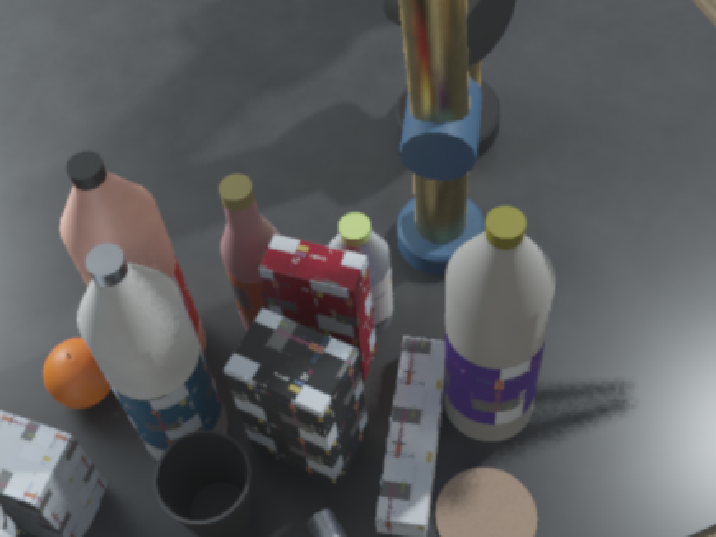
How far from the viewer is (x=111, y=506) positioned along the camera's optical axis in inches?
39.72

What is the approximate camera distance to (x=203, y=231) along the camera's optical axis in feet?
3.874

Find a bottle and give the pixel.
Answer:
(496, 328)

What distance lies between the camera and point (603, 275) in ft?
3.663

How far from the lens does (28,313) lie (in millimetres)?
1135

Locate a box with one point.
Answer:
[321,292]

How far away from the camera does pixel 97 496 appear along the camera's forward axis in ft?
3.282

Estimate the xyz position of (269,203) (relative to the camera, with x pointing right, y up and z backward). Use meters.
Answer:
(-0.103, 0.076, -1.197)

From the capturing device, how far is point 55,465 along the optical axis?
0.899m

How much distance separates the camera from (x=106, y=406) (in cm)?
106.8

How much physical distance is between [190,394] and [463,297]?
268mm

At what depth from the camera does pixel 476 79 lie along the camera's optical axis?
1145 millimetres

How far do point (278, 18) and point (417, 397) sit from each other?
598mm

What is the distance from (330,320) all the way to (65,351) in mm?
276

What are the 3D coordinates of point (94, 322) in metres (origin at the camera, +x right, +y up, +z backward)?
(-0.211, -0.043, -0.823)

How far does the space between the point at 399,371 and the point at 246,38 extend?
1.793 ft
